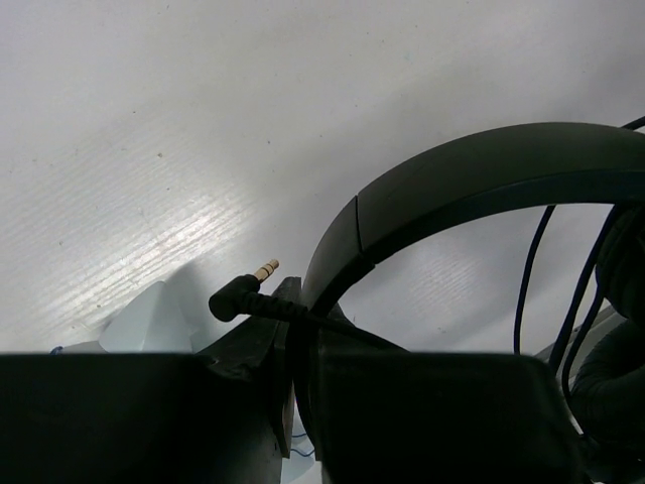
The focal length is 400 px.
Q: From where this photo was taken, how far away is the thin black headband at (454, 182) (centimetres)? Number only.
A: 7.5
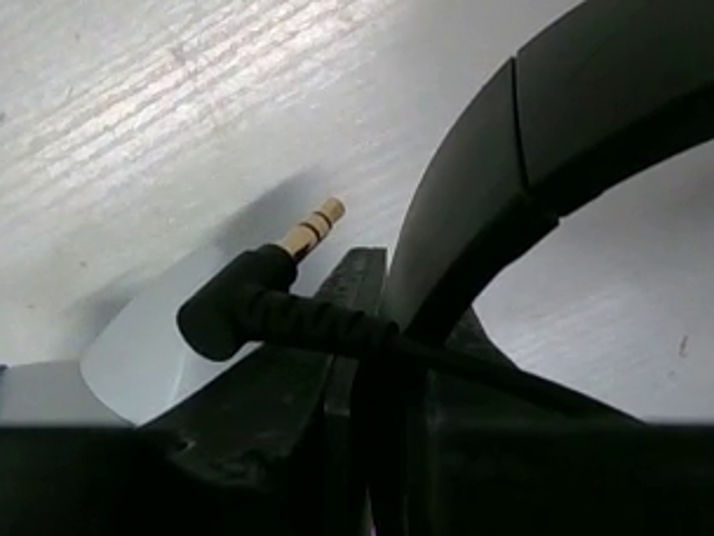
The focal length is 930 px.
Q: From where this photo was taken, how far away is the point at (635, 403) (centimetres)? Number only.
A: 27.8
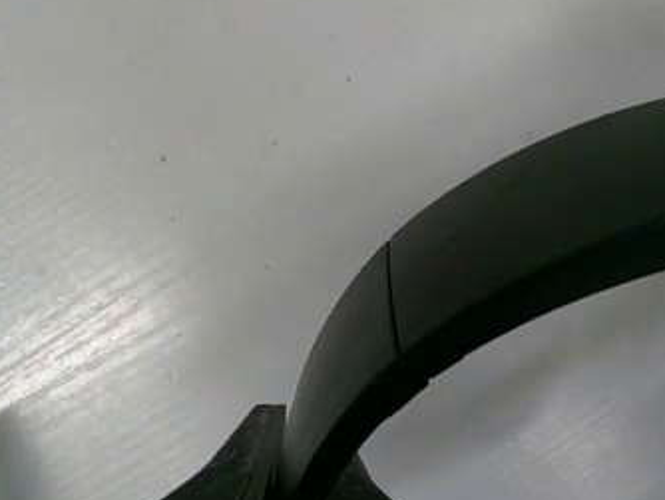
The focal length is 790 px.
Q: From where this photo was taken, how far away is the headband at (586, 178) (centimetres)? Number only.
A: 8.1
